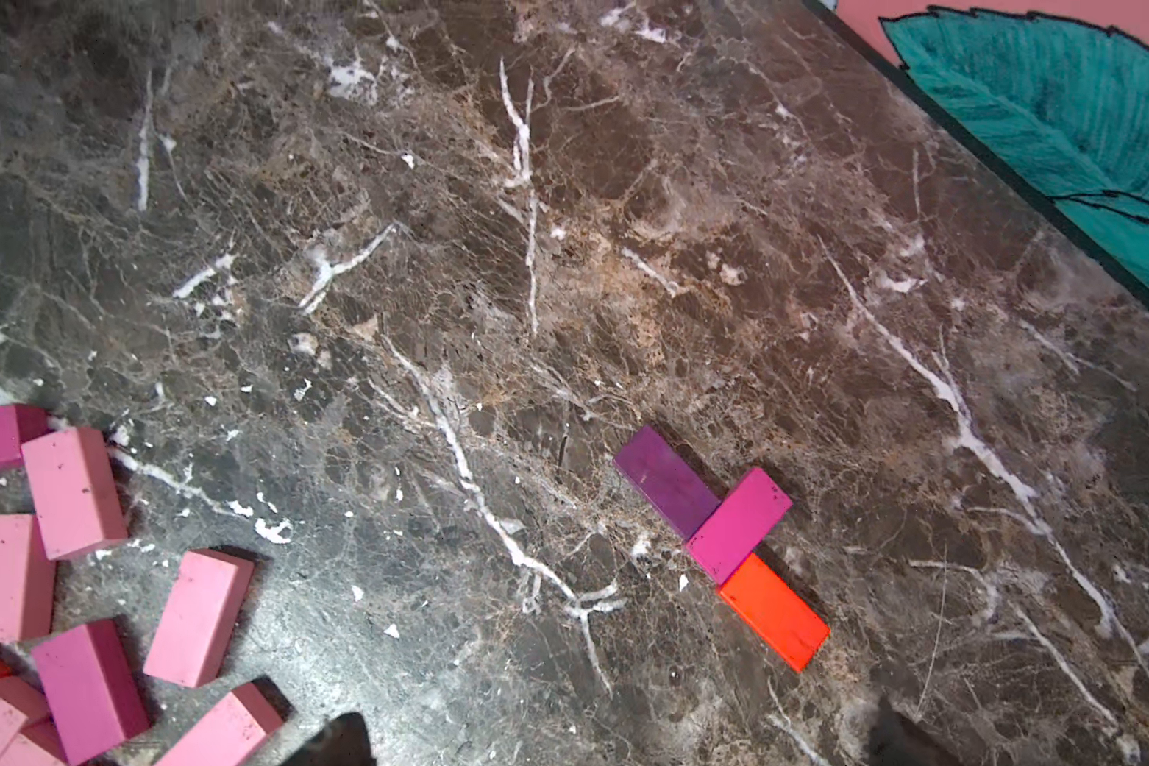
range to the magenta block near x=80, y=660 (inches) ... 10
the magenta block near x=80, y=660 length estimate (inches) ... 2
